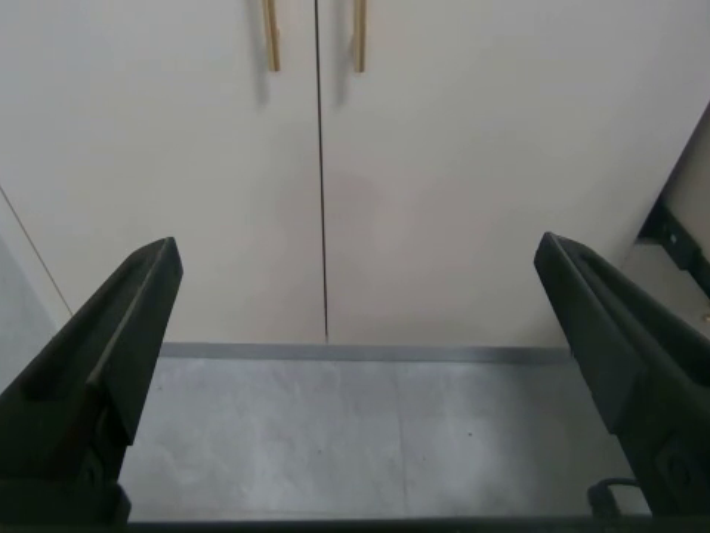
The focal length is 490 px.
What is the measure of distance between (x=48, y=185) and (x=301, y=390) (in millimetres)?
538

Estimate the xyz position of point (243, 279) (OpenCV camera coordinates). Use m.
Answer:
(-0.169, 0.019, 0.710)

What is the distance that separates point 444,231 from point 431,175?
9.2 centimetres

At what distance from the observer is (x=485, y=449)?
80.3 cm

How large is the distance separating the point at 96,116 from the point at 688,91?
64.1 cm

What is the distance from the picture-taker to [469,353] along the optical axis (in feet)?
3.027

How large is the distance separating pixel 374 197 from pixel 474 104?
15.9cm

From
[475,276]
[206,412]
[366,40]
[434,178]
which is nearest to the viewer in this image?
[366,40]

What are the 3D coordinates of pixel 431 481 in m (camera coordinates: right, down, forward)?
(0.119, 0.341, 0.759)

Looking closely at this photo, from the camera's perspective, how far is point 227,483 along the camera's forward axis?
748 millimetres

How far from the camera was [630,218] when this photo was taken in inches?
24.76

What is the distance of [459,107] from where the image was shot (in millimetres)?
524

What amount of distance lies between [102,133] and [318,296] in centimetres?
37.0

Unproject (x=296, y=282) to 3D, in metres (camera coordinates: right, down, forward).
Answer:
(-0.089, 0.023, 0.715)

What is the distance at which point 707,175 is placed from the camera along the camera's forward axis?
1.821 feet

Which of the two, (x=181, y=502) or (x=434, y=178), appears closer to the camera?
(x=434, y=178)

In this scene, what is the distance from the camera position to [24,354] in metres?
0.694

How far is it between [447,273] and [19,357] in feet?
2.146

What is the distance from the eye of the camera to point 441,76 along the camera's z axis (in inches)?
19.71

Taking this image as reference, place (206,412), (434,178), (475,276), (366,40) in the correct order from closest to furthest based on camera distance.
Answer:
(366,40), (434,178), (475,276), (206,412)

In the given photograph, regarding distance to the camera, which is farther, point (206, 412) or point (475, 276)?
point (206, 412)

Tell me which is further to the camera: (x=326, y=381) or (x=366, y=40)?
(x=326, y=381)

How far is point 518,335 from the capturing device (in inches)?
31.49
